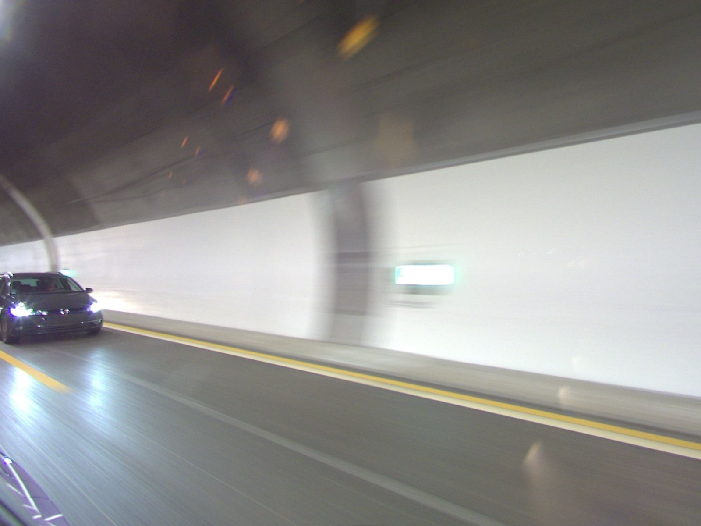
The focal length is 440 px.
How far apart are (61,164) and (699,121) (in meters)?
18.1

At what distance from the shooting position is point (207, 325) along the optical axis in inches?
450

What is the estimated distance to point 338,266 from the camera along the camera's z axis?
8.77 m

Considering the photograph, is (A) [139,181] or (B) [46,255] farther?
(B) [46,255]

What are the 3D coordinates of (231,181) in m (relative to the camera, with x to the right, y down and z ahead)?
(-2.85, -1.91, 10.63)

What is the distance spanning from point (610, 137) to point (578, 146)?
37 centimetres

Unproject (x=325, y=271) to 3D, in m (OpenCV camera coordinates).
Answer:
(-0.50, 0.17, 9.13)

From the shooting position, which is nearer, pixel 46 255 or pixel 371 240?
pixel 371 240

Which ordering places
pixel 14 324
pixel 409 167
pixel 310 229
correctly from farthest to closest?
pixel 14 324 → pixel 310 229 → pixel 409 167

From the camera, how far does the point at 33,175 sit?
59.2 ft

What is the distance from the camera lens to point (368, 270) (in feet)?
27.4

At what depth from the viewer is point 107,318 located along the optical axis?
1319cm

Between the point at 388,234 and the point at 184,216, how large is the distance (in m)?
7.32

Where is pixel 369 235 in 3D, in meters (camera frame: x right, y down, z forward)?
(0.38, -0.51, 8.29)

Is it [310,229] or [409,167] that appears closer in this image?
[409,167]

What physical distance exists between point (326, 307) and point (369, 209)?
2216mm

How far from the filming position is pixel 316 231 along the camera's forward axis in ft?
30.3

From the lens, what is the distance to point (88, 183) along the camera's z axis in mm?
15759

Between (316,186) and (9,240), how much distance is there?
2658 cm

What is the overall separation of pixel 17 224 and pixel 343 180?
23.5 metres

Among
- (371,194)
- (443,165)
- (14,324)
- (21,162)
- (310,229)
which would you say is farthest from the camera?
(21,162)

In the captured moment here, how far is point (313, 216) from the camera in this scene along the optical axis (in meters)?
9.22

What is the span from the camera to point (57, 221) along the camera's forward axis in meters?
20.0
